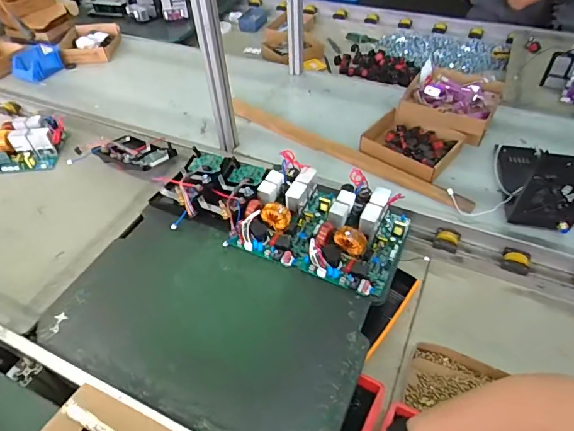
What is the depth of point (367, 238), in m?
0.81
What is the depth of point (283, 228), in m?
0.86
